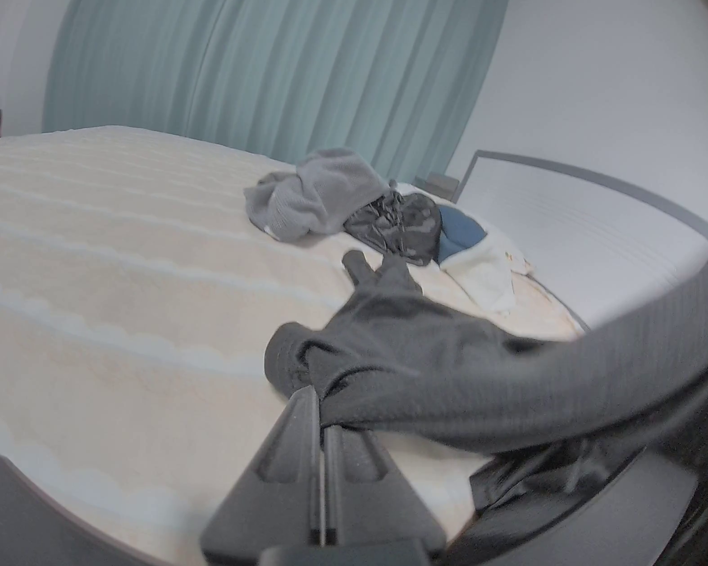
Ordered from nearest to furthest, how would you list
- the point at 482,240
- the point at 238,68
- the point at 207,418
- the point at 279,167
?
the point at 207,418, the point at 482,240, the point at 279,167, the point at 238,68

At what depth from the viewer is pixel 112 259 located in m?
0.120

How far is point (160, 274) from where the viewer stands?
0.137 m

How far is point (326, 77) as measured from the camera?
104.8 centimetres

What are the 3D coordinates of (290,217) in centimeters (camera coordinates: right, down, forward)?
(-7.1, -7.4, 24.8)

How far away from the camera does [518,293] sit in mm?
530

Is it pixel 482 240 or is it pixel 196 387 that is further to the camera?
pixel 482 240

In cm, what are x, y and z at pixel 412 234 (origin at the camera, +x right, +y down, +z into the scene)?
(9.9, -8.0, 38.4)

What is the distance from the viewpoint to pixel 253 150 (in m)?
1.201

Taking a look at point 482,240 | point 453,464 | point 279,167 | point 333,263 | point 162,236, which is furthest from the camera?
point 279,167

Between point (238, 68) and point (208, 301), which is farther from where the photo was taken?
point (238, 68)

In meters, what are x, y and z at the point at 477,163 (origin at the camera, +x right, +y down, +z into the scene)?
(0.693, -0.639, 1.127)

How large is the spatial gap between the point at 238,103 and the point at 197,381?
5.105ft

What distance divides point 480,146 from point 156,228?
1546 mm

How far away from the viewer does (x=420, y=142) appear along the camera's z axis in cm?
139.5

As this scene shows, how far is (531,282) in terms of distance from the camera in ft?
2.270

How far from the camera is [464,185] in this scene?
119.7cm

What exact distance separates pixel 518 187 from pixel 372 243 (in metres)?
0.904

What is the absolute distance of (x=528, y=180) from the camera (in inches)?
31.87

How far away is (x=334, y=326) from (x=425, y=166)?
1662 millimetres

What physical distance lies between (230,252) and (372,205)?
264 millimetres

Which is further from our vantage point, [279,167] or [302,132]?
[302,132]

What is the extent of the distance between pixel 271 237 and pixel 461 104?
1.713m
